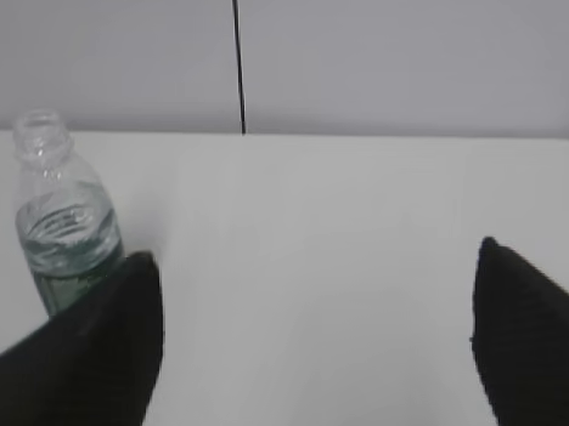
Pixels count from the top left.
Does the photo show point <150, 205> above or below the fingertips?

above

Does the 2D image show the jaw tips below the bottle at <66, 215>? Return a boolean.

true

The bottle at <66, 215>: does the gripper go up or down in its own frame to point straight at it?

down

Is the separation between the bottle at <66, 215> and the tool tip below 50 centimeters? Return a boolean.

true

